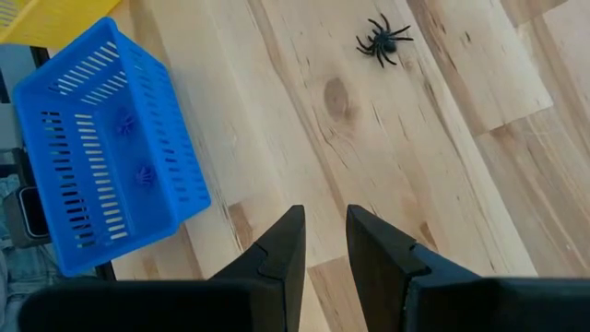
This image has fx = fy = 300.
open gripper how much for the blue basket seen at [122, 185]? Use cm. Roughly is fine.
12 centimetres
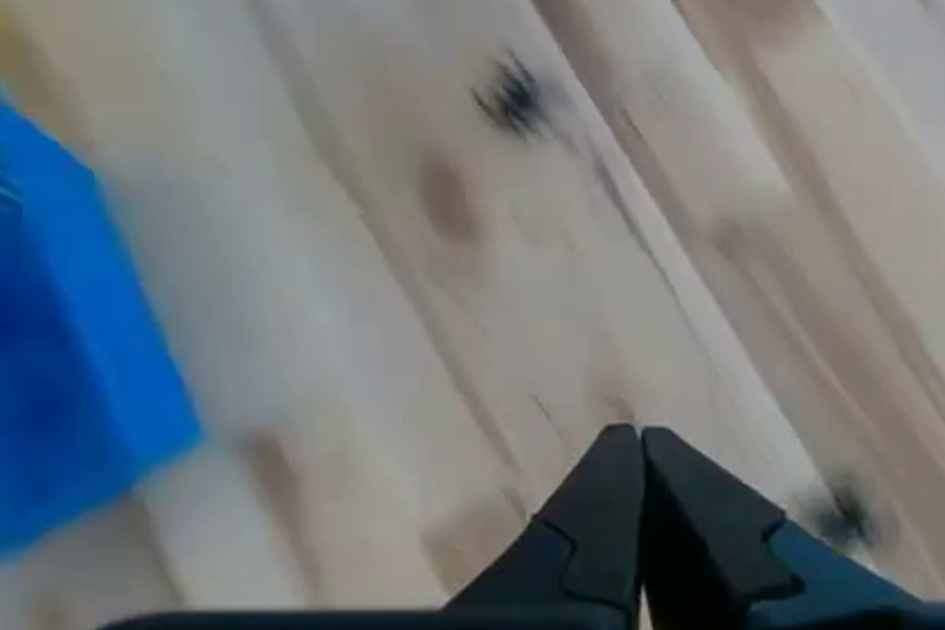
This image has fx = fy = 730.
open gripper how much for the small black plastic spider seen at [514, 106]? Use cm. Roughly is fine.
3 centimetres
